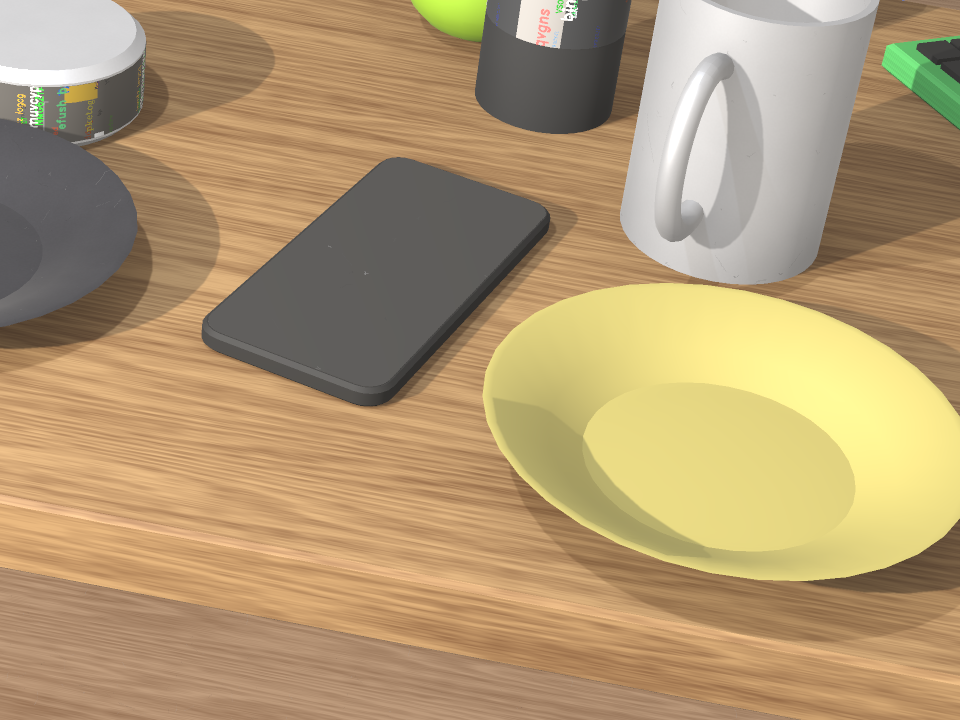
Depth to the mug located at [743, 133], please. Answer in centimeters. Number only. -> 83.0
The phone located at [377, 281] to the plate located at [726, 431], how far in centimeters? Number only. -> 14.1
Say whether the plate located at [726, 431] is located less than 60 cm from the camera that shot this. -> no
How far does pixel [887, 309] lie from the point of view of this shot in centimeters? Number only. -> 86.5
